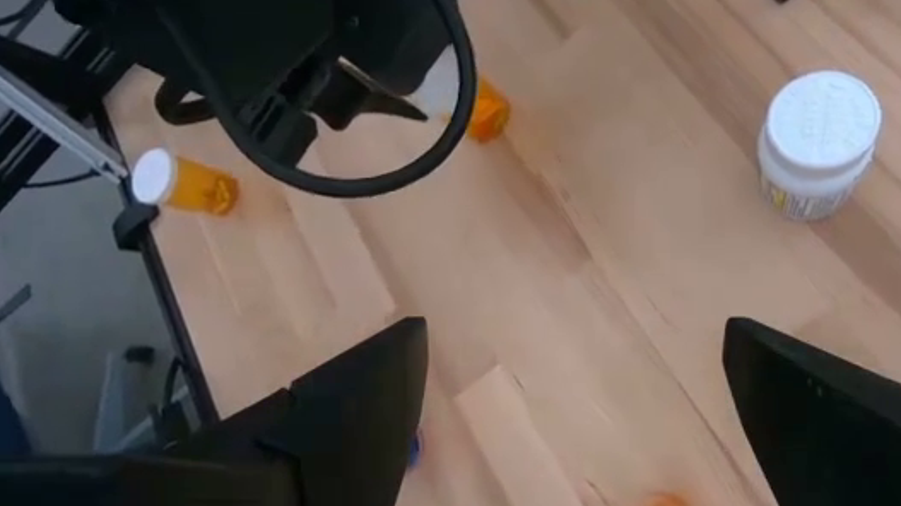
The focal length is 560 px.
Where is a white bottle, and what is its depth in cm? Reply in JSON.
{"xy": [824, 120], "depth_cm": 23.2}
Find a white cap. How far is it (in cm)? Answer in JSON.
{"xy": [154, 168], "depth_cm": 43.9}
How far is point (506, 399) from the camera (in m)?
0.366
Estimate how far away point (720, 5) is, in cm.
35.3
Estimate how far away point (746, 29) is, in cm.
34.5
